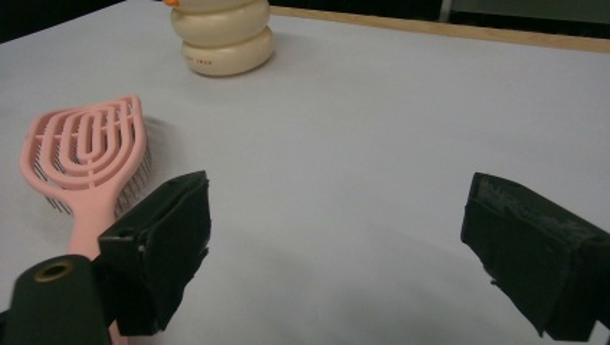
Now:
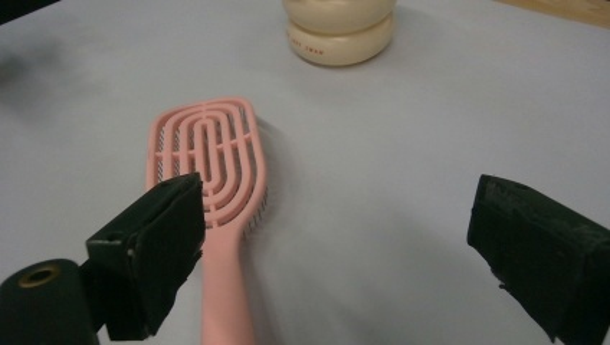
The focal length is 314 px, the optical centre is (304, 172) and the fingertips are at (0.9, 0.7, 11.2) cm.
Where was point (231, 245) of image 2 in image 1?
[107, 200]
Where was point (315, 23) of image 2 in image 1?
[201, 37]
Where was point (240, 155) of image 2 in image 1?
[122, 130]
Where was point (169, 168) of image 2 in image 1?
[48, 148]
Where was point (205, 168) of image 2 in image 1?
[86, 145]
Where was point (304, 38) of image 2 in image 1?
[194, 52]
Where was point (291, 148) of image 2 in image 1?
[181, 136]
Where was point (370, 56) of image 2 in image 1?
[255, 66]
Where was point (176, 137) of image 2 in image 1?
[61, 125]
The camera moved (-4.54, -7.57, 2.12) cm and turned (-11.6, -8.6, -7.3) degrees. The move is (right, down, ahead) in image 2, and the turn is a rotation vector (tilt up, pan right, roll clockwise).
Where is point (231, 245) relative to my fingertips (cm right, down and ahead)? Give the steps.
Same point in image 1: (107, 200)
Lens distortion: small
With the camera's turn undone = (107, 200) rotated by (11.6, 8.6, 7.3) degrees = (168, 116)
Parallax in y = 116 - 245 = -129 px
Pixels from centre = 116 - 172 = -56 px
Depth = (focal length * move down - pixels from centre * move ahead) / parallax = (314 * (-7.57) - (-56) * 2.12) / (-129) = (-2376.98 - (-118.72)) / (-129) = -2258.26 / (-129) = 17.5 cm
Right of the camera = (x - centre x) * depth / focal length = (231 - 304) * 17.5 / 314 = -4.1 cm
Down from the camera = (y - centre y) * depth / focal length = (245 - 172) * 17.5 / 314 = 4.1 cm
From the fingertips = (right, down, depth) - fingertips = (-4.1, 4.1, 17.5) - (0.9, 0.7, 11.2) = (-5.0, 3.4, 6.3) cm
Is that point where the fingertips would close? no
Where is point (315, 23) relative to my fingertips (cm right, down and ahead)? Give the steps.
Same point in image 1: (201, 37)
Lens distortion: small
With the camera's turn undone = (201, 37) rotated by (11.6, 8.6, 7.3) degrees = (265, -51)
Parallax in y = -51 - 23 = -74 px
Pixels from centre = -51 - 172 = -223 px
Depth = (focal length * move down - pixels from centre * move ahead) / parallax = (314 * (-7.57) - (-223) * 2.12) / (-74) = (-2376.98 - (-472.76)) / (-74) = -1904.22 / (-74) = 25.7 cm
Right of the camera = (x - centre x) * depth / focal length = (315 - 304) * 25.7 / 314 = 0.9 cm
Down from the camera = (y - centre y) * depth / focal length = (23 - 172) * 25.7 / 314 = -12.2 cm
From the fingertips = (right, down, depth) - fingertips = (0.9, -12.2, 25.7) - (0.9, 0.7, 11.2) = (0.0, -12.9, 14.5) cm
Is that point where the fingertips would close? no
